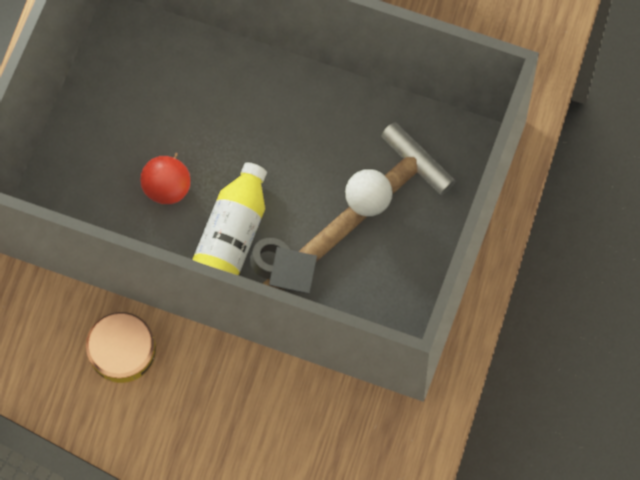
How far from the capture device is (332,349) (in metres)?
2.623

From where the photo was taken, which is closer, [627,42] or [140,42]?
[140,42]

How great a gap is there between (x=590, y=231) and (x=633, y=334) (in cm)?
18.2

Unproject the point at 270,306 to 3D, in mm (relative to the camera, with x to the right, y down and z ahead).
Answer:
(-58, 78, 2547)

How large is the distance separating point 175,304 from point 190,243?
0.106 m

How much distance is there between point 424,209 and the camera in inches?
109.28

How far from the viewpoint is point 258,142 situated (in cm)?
281.0

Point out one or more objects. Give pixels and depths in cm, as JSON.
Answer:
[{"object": "can", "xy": [121, 347], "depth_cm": 268.9}]

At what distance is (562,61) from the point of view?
284.3 centimetres

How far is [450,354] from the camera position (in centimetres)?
271.5

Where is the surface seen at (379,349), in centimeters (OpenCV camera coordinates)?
(7.0, 12.9, 254.9)

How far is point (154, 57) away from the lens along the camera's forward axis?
9.356ft

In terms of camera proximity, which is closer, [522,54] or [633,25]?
[522,54]

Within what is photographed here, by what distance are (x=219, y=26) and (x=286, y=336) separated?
0.462 meters

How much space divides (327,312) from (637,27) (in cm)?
126.7

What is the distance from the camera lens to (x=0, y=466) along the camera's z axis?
2.665 meters

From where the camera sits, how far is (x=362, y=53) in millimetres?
2769

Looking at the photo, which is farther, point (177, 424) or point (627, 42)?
point (627, 42)
